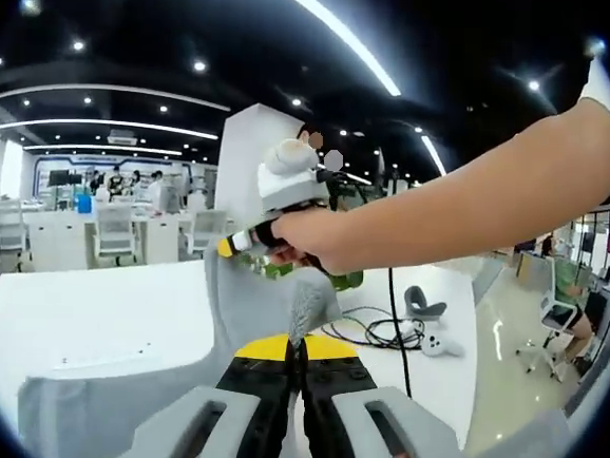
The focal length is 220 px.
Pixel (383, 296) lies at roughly 0.9 metres from the camera.
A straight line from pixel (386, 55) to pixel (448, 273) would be 2.6 metres long.
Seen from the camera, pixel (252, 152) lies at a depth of 3.3 metres.
